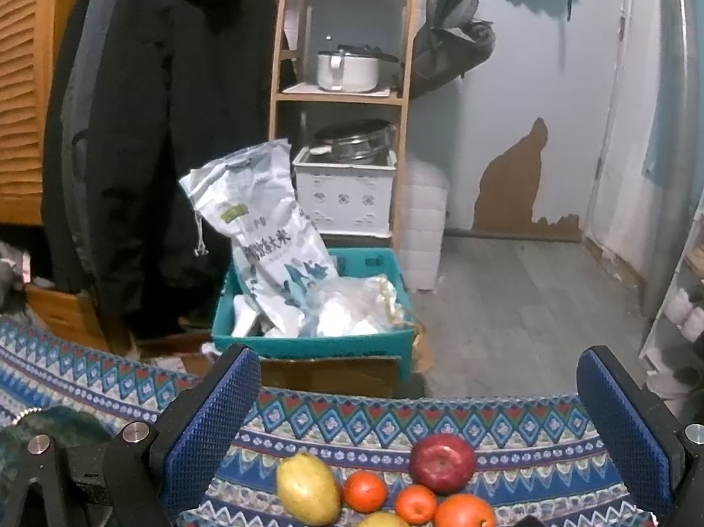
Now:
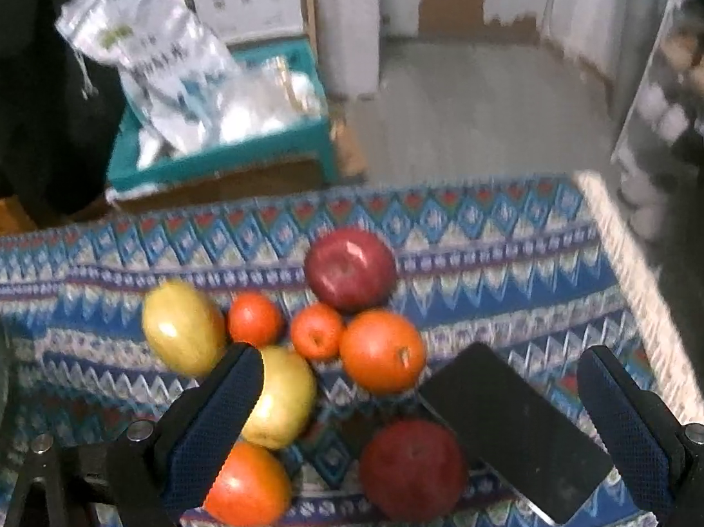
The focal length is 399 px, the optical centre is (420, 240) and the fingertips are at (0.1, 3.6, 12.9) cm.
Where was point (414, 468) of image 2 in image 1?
out of view
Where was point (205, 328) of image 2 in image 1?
[332, 493]
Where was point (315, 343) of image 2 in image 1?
[417, 512]
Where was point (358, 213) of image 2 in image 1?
[446, 420]
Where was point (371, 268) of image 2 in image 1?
[462, 465]
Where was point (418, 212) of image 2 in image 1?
[491, 422]
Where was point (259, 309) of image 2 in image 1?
[374, 485]
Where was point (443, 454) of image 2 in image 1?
out of view
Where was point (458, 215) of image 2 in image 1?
[520, 426]
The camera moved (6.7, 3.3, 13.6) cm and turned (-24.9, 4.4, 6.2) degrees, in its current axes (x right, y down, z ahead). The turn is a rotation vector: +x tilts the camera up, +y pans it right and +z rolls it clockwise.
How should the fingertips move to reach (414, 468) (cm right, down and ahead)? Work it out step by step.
Same point in image 1: out of view, so can't triangulate
Estimated depth ≈ 20.8 cm
Right of the camera ≈ -0.3 cm
Down from the camera ≈ 13.6 cm
Offset = (right, down, depth) - fingertips = (-0.3, 13.6, 20.8) - (0.1, 3.6, 12.9) = (-0.4, 10.0, 7.9) cm
Would the fingertips close on that exact spot? no
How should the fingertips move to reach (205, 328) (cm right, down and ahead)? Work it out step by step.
Same point in image 1: (332, 493)
Lens distortion: too large to triangulate
Estimated depth ≈ 26.4 cm
Right of the camera ≈ -16.3 cm
Down from the camera ≈ 6.7 cm
Offset = (right, down, depth) - fingertips = (-16.3, 6.7, 26.4) - (0.1, 3.6, 12.9) = (-16.4, 3.1, 13.5) cm
Would the fingertips close on that exact spot? no
